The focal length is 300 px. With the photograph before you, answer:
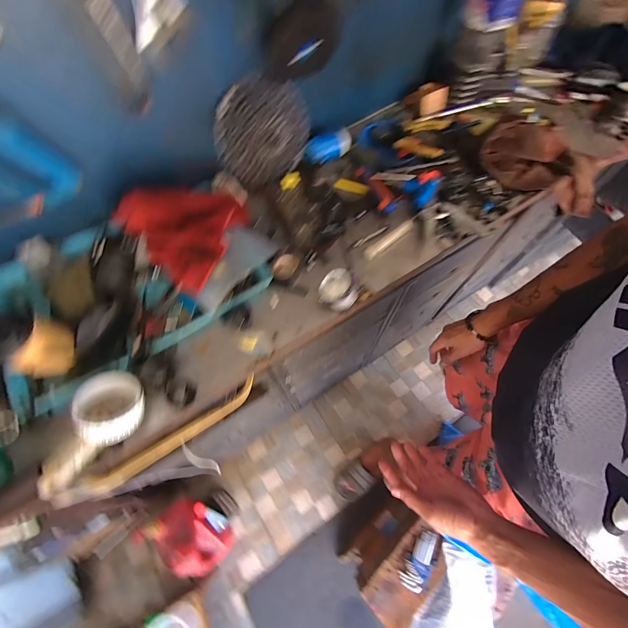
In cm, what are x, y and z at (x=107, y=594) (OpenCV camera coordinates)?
(-76.3, 103.7, 110.9)

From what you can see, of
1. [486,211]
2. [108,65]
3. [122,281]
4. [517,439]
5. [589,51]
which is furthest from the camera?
[589,51]

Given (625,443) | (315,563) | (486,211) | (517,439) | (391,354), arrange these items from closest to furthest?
(625,443) < (517,439) < (486,211) < (315,563) < (391,354)

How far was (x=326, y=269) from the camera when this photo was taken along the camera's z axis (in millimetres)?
592

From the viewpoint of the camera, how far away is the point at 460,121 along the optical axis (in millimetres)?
742

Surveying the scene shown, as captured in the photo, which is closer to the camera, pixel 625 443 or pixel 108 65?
pixel 625 443

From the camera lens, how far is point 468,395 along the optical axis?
694 millimetres

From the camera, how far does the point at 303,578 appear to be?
109.4 cm

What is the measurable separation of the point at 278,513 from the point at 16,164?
129.1 cm

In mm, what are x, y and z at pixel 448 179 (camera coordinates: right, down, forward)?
(292, -292, 653)

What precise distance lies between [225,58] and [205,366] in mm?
517

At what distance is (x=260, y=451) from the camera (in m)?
1.298

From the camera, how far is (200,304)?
524mm

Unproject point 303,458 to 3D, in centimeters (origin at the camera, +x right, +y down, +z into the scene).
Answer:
(-4.6, 61.4, 127.6)

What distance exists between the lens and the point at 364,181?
66.8cm

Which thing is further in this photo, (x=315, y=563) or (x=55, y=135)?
(x=315, y=563)

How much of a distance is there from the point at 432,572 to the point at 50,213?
113.0 centimetres

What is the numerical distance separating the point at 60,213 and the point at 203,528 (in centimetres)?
102.2

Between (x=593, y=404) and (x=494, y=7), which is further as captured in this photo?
(x=494, y=7)

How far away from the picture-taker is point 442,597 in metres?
0.715

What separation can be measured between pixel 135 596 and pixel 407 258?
1.560m

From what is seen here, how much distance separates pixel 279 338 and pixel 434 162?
1.799ft

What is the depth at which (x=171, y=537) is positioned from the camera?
2.990 feet
